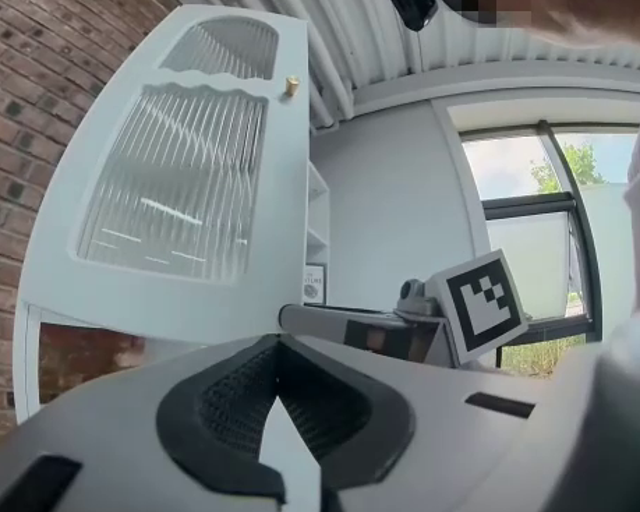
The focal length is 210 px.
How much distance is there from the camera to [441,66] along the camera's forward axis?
121.6 centimetres

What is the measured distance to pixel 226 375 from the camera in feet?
0.22

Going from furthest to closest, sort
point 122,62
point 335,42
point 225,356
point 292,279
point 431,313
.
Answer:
point 335,42, point 122,62, point 292,279, point 431,313, point 225,356

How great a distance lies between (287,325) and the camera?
0.573 feet

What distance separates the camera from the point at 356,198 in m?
1.38

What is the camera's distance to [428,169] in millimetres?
1264

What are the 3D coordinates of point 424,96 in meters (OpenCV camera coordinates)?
(0.851, -1.156, 1.304)

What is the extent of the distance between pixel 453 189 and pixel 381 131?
662 millimetres

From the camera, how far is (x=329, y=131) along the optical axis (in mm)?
1565

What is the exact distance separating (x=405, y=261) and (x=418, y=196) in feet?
1.37

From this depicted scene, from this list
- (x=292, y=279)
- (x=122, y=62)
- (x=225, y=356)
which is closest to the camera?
(x=225, y=356)

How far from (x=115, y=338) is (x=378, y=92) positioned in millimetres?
2043

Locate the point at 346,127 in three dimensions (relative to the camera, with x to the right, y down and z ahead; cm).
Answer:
(24.7, -101.6, 152.5)

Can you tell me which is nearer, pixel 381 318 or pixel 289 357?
pixel 289 357

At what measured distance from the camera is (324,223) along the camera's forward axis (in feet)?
3.49

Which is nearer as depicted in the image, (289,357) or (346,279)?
(289,357)

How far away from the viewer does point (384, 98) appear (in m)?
1.34

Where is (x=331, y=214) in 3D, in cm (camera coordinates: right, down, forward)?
(8.0, -28.1, 141.9)

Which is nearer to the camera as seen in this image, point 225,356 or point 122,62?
point 225,356

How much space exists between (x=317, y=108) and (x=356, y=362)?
150.6cm

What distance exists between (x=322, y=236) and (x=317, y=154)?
2.875 feet

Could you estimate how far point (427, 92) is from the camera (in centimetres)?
126.7

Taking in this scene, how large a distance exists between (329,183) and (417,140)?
2.287ft
